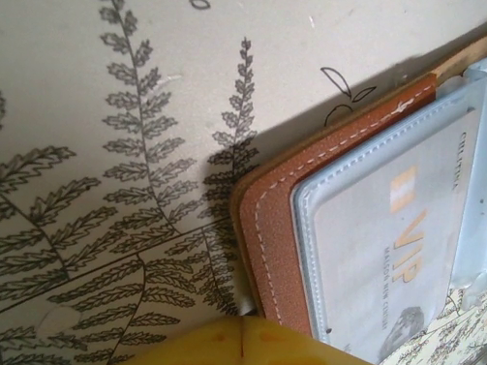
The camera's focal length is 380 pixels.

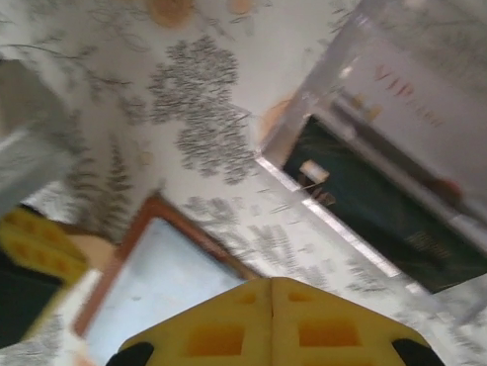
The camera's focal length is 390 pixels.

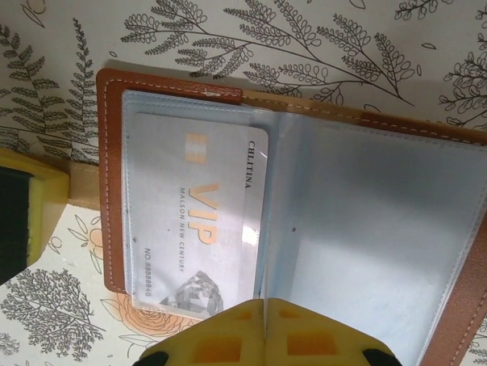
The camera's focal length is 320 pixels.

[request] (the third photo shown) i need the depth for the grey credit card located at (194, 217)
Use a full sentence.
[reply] Relative to the camera, the grey credit card located at (194, 217) sits at a depth of 5.1 in.
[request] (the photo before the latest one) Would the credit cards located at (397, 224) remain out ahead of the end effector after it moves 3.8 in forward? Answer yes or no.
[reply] no
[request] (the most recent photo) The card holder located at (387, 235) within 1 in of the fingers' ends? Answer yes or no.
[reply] no
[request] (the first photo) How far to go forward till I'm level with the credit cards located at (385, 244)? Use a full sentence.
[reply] Projected onto the approach axis, the distance from the fingertips to the credit cards located at (385, 244) comes to 0.5 in.
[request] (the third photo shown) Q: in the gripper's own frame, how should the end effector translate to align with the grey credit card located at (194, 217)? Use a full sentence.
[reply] The lateral and vertical move bringing the gripper in line with the grey credit card located at (194, 217) is 1.1 in to the left and 0.3 in up.
